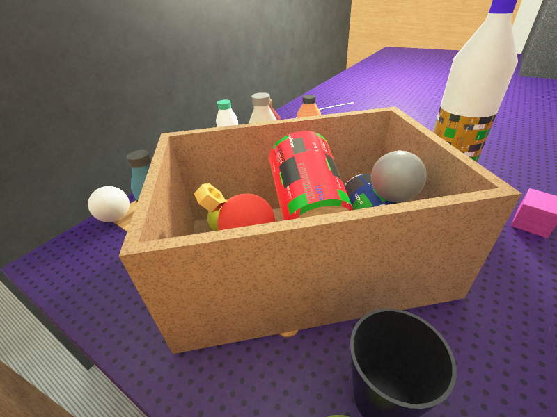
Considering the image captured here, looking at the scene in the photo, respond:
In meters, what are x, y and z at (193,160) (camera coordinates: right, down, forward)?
(-0.137, -0.076, 0.477)

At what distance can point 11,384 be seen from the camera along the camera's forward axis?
0.465 m

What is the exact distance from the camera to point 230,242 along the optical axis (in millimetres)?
265

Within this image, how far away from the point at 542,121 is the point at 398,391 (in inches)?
35.60

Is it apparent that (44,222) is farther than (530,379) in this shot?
Yes

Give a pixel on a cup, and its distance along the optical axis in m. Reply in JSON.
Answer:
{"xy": [399, 365], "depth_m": 0.313}

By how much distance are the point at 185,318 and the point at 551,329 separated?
1.413ft

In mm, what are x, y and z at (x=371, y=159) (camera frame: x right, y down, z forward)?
(167, -88, 534)

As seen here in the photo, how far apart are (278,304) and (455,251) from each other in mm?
206

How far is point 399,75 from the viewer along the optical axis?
49.45 inches

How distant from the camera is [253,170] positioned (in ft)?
1.663

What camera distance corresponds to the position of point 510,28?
43.2cm

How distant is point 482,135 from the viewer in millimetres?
508

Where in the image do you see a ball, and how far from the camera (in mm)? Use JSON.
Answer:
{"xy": [108, 203], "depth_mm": 523}

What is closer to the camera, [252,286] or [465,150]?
[252,286]

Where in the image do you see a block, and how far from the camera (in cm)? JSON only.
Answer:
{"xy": [537, 213], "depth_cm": 46.9}

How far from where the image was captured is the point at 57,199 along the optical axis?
74.7 centimetres

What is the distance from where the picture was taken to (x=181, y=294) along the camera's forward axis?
0.968ft

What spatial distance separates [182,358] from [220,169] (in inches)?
11.10

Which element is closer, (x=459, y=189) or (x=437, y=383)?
(x=437, y=383)
